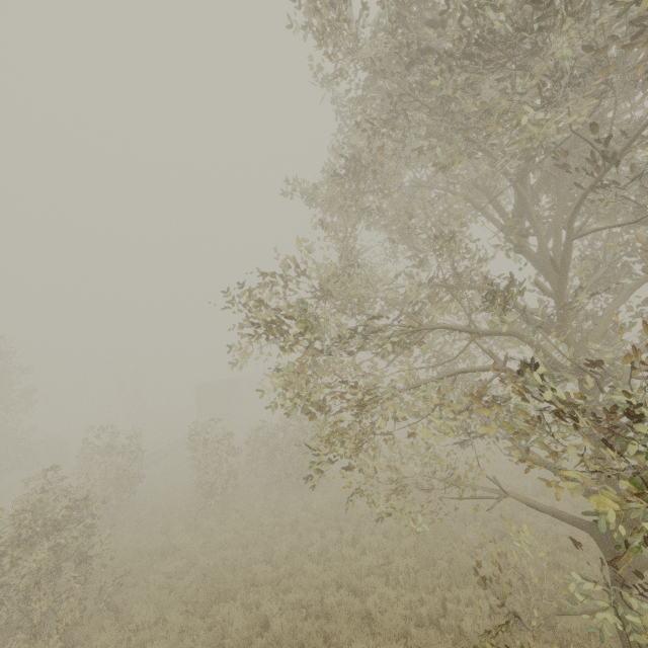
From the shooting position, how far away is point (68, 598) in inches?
373

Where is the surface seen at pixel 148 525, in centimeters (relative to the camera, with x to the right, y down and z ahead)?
(-754, 866, 1390)

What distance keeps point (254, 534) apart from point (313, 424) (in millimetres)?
6062

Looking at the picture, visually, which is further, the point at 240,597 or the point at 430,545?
the point at 430,545

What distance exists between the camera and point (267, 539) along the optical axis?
40.3 feet

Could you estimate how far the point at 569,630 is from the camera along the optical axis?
23.8 ft

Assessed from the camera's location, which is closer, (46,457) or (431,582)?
(431,582)

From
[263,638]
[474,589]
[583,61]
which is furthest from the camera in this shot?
[474,589]

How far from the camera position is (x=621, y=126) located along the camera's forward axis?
5.86 metres

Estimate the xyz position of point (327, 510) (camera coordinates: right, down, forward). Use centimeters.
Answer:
(15, 803, 1392)

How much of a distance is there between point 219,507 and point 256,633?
7.62 meters

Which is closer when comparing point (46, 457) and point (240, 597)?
point (240, 597)

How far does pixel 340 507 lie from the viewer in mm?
14117

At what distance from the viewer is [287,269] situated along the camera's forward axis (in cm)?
612

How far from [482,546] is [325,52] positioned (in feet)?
45.1

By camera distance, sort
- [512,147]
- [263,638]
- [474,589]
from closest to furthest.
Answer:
[512,147]
[263,638]
[474,589]

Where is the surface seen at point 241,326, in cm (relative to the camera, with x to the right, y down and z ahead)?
(-156, 5, 614)

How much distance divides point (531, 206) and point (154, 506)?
2005cm

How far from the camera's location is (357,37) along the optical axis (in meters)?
5.32

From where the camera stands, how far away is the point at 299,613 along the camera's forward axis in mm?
8586

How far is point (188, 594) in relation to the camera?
924cm

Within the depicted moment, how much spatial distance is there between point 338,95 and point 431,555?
13576 mm
